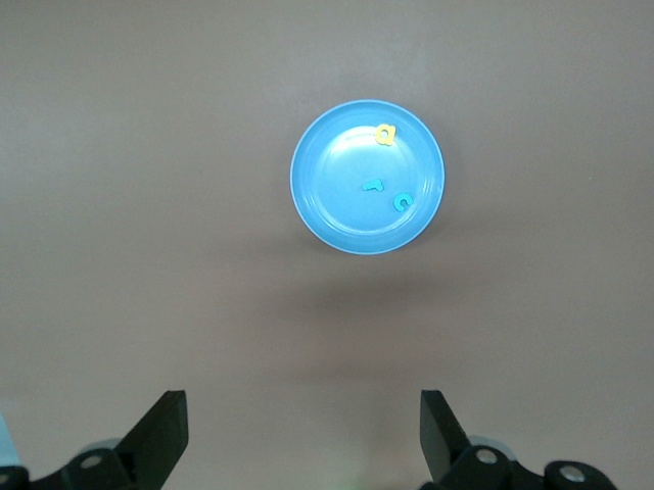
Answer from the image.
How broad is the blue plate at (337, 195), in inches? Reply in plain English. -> From the image, the width of the blue plate at (337, 195) is estimated at 7.8 inches.
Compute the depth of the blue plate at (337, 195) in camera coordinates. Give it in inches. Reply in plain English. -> The distance from the camera to the blue plate at (337, 195) is 21.1 inches.
